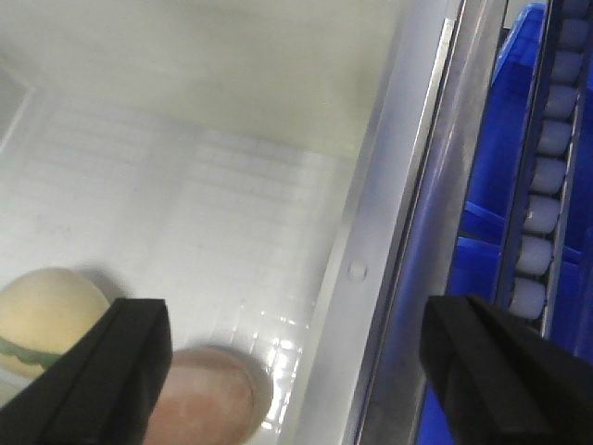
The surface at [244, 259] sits 36.9 centimetres from the camera.
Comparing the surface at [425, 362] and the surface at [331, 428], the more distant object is the surface at [331, 428].
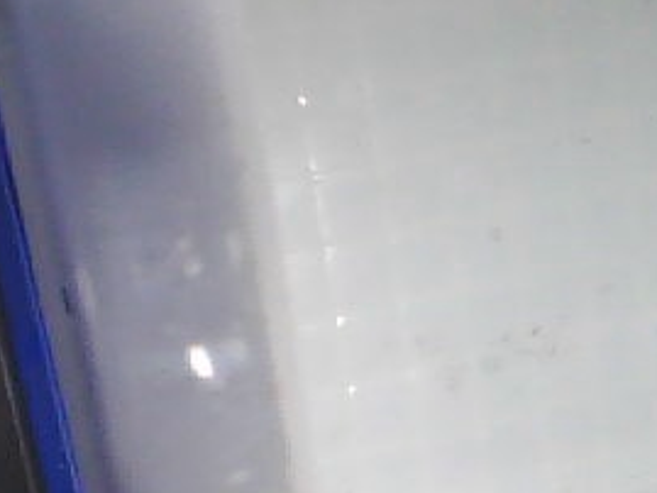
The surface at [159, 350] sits 7.8 centimetres from the camera.
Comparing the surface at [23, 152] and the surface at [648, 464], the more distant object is the surface at [648, 464].
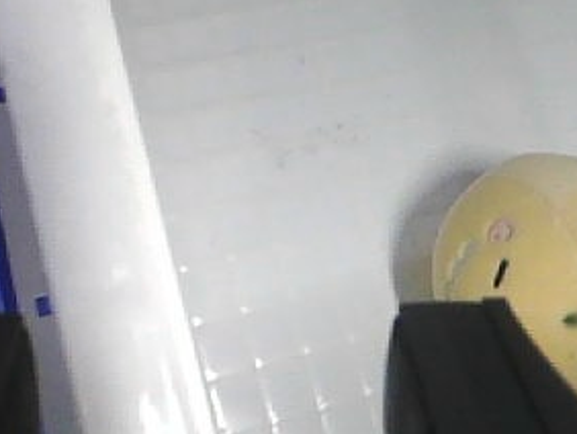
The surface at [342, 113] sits 37.0 centimetres from the camera.
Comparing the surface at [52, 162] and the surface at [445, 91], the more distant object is the surface at [445, 91].
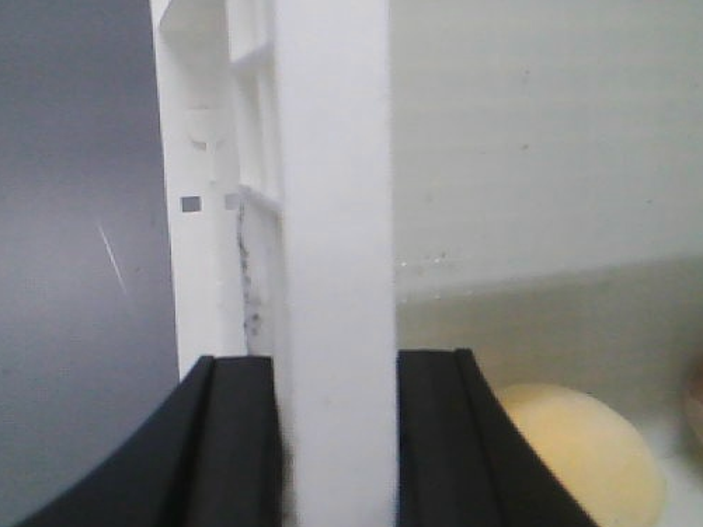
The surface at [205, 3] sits 22.4 centimetres from the camera.
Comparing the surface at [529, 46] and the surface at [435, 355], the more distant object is the surface at [529, 46].
